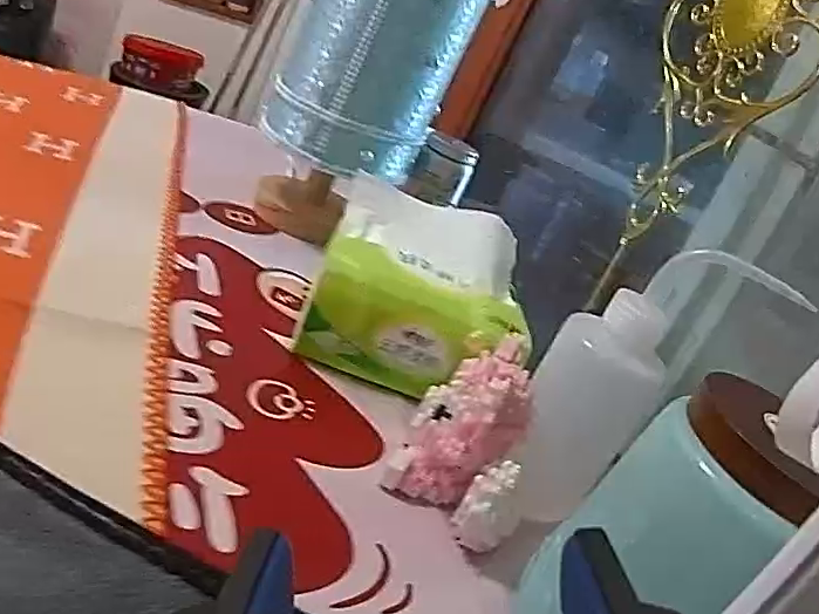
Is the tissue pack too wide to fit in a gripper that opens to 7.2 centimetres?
Yep
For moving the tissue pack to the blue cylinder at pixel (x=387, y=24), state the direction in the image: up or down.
Up
